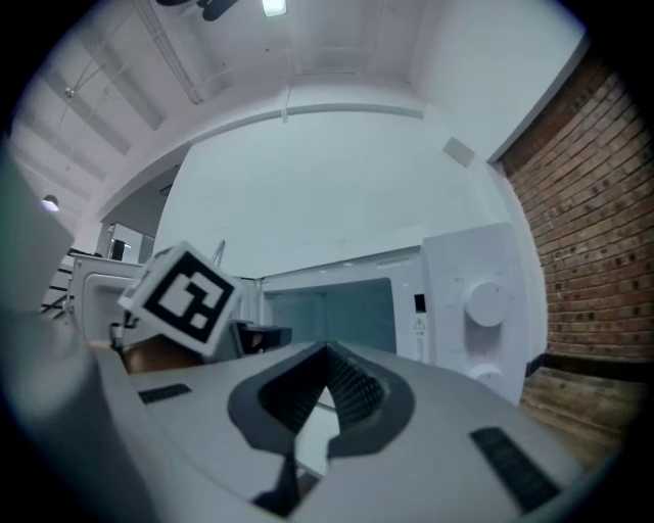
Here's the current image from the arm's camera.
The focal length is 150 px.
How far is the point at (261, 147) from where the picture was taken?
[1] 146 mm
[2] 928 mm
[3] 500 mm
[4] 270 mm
2
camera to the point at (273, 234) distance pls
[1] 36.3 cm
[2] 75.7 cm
2
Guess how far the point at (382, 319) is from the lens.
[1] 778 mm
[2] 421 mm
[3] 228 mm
2
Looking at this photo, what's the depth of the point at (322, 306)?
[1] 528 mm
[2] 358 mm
1
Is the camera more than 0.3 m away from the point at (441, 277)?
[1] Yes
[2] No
2
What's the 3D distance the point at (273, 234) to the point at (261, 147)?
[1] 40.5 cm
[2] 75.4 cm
2
